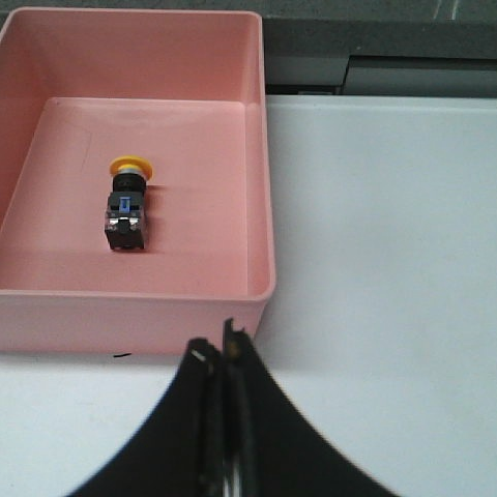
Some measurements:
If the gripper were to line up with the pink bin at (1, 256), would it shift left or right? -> Left
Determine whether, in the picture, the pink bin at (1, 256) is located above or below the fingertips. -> Above
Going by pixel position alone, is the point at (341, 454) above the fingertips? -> No
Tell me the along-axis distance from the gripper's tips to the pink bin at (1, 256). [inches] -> About 11.8 in
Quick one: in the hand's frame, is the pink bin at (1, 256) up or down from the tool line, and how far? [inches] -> Down by 3.8 in
